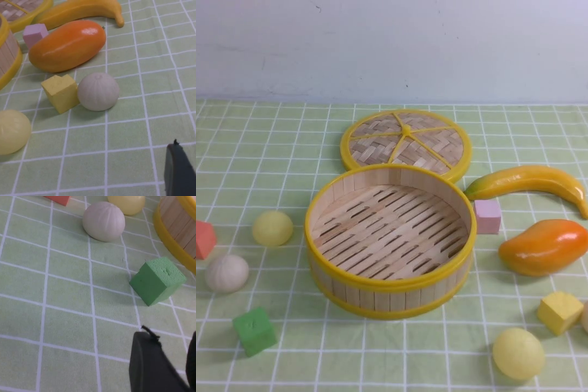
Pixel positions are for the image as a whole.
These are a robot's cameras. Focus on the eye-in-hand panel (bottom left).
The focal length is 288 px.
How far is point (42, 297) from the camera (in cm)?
25.8
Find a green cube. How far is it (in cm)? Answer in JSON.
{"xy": [157, 281], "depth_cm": 28.1}
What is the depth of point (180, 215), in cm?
37.1
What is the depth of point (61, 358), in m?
0.224
